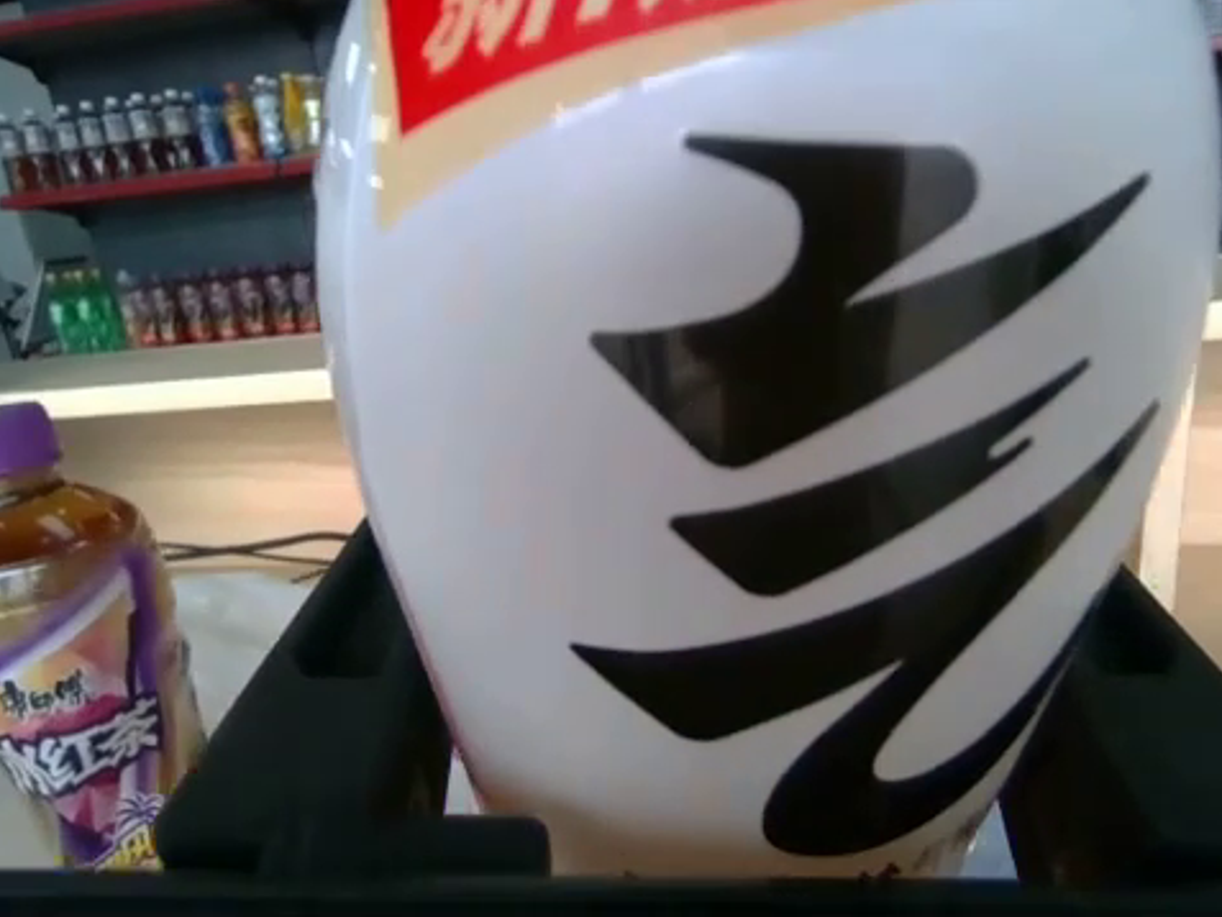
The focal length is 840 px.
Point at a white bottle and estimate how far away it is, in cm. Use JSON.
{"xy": [764, 259], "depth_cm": 4.9}
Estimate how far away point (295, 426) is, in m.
0.618
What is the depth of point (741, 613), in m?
0.060
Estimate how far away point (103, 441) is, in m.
0.646
